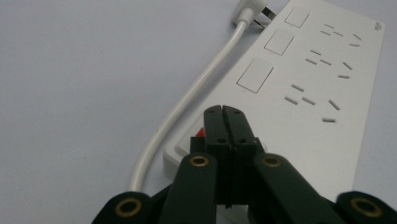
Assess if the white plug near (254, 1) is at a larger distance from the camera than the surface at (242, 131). Yes.
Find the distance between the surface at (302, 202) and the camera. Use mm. 54
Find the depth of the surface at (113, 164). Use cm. 12.7
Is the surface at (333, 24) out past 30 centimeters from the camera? No.
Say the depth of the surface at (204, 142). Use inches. 3.5
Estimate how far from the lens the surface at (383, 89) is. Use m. 0.185
